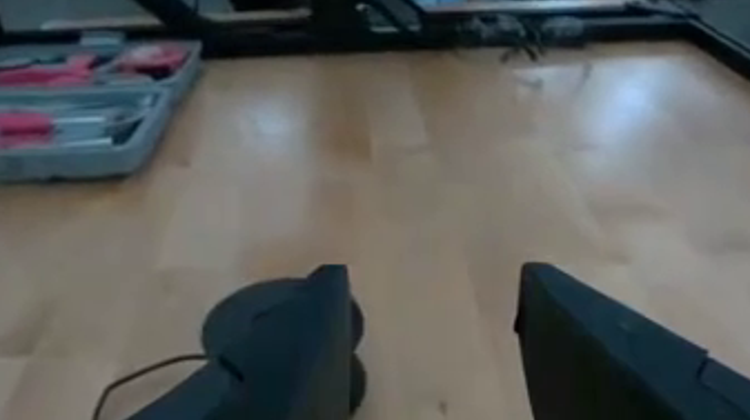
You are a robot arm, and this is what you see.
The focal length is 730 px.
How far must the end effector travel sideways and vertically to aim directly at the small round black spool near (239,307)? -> 6.6 cm left and 11.1 cm down, roughly.
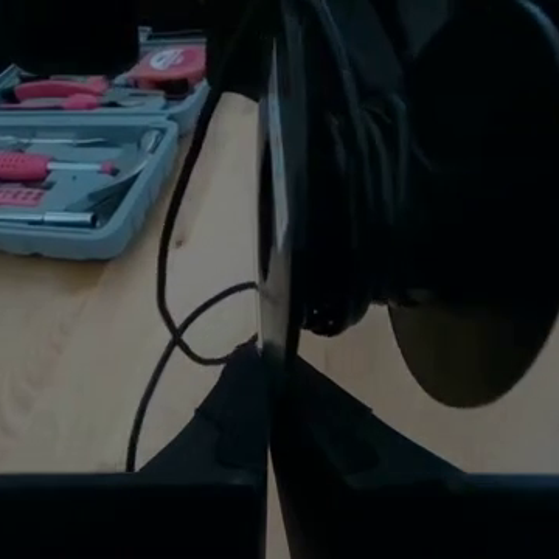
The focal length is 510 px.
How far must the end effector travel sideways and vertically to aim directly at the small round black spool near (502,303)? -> 3.3 cm right and 2.6 cm up, roughly.
